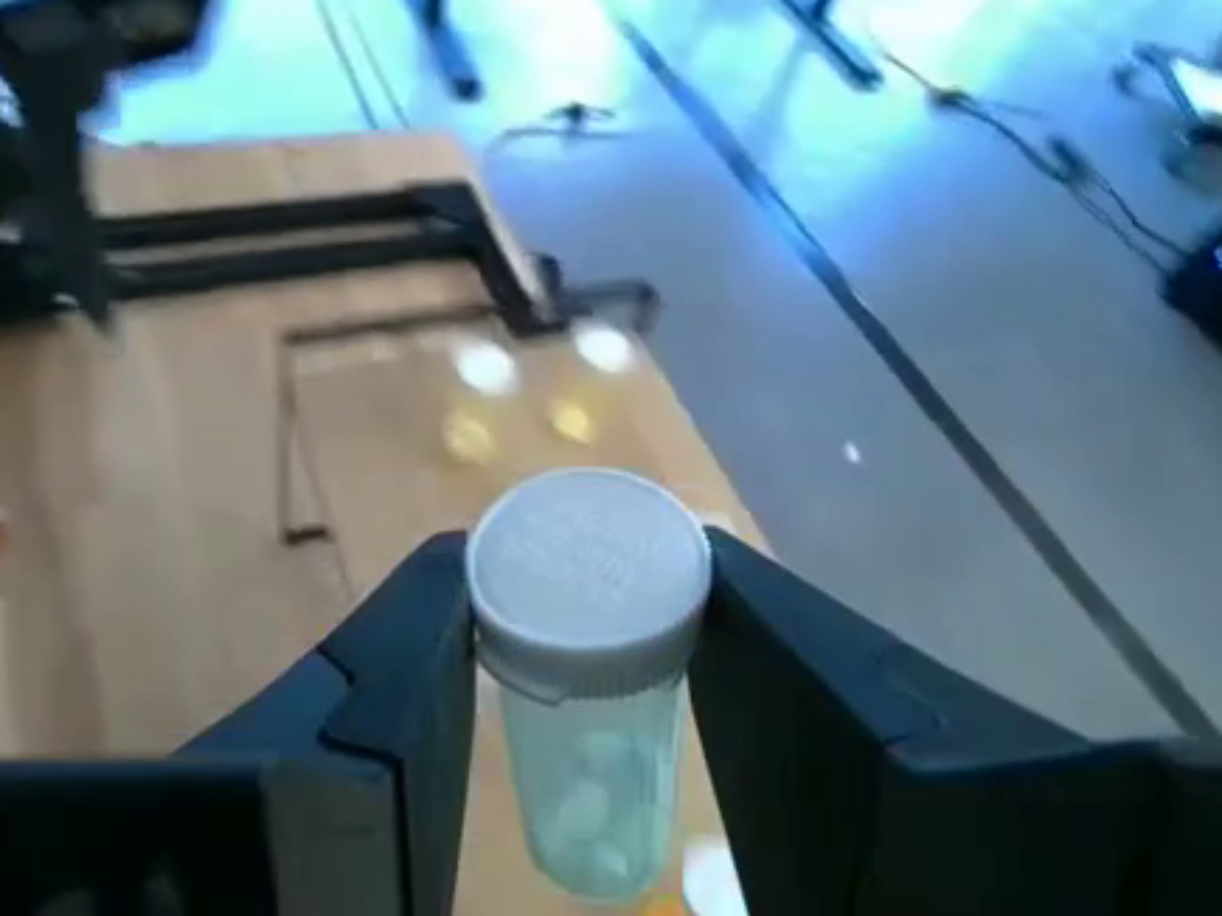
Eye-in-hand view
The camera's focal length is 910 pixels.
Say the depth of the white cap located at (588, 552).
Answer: 95 mm.
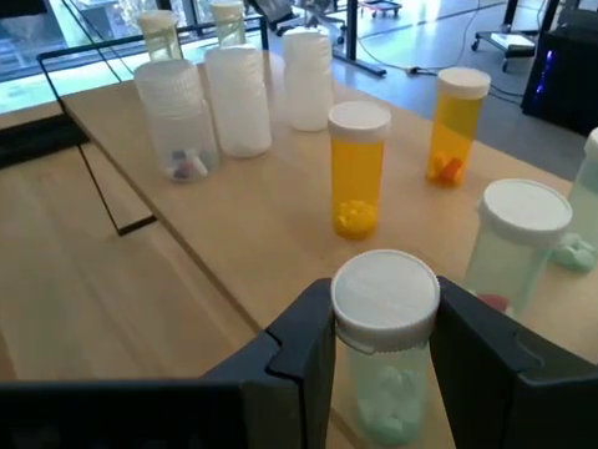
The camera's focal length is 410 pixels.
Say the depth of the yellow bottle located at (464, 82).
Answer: 197 mm.
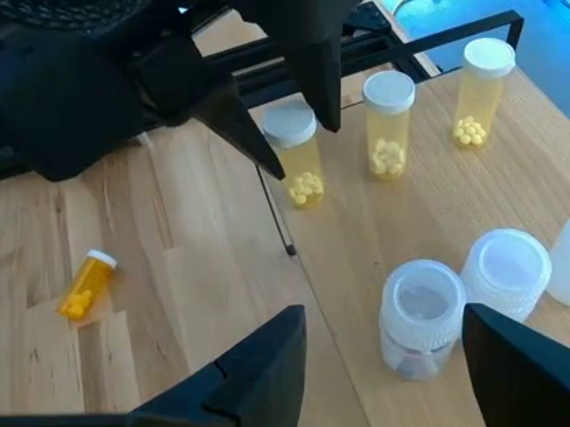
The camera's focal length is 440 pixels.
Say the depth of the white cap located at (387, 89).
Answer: 226 mm.
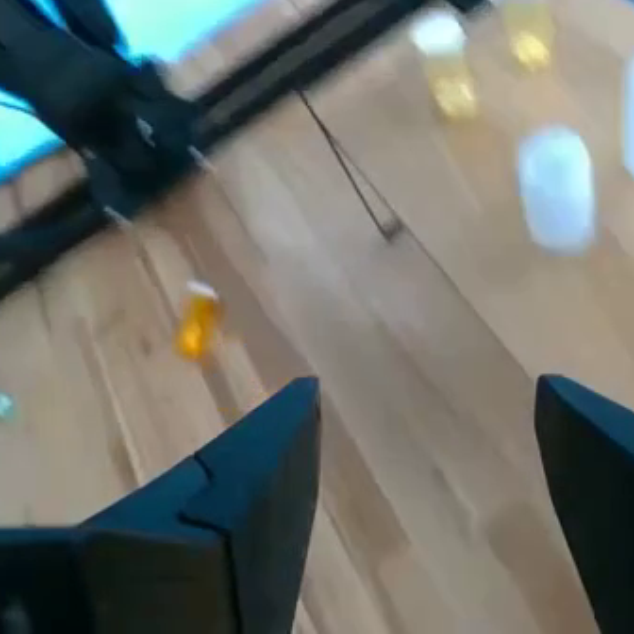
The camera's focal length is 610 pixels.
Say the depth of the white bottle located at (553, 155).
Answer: 273 mm.
